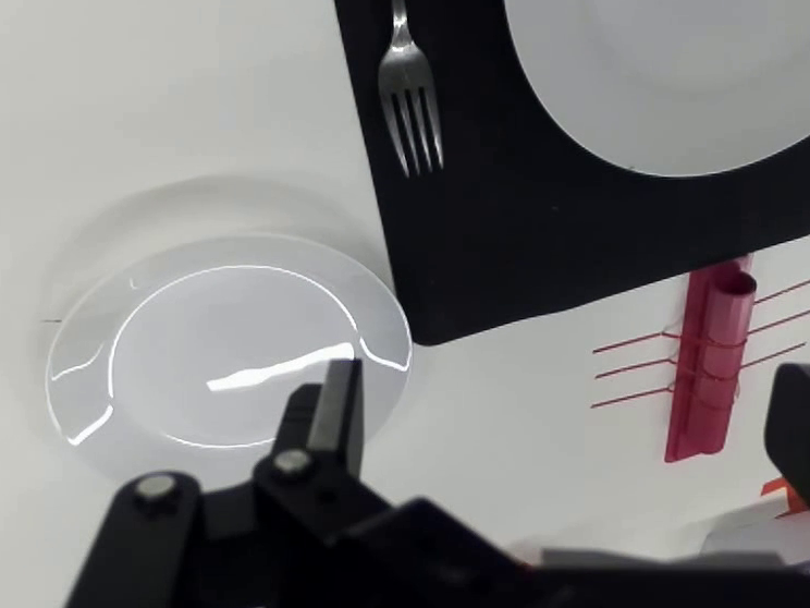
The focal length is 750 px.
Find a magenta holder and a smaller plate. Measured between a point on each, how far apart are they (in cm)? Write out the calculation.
Magenta holder: at (711, 372), depth ≈ 49.8 cm
Smaller plate: at (221, 312), depth ≈ 38.5 cm
Gap across the image ≈ 30.1 cm
Depth gap = 49.8 − 38.5 = 11.3 cm
Distance = √(gap across the image² + depth gap²) = √(30.1² + 11.3²) = 32.2 cm
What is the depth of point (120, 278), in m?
0.36
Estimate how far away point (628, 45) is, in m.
0.35
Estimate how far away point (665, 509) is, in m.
0.63
